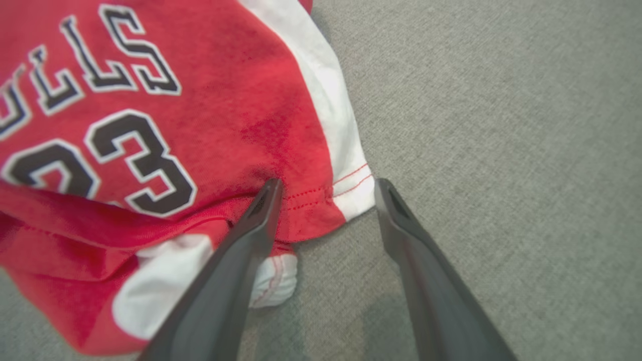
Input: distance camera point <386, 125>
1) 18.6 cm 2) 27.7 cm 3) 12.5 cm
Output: 3
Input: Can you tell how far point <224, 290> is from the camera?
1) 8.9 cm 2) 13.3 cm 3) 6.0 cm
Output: 3
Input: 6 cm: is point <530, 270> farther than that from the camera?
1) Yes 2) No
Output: 1
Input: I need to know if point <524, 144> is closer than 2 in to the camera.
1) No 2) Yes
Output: 1
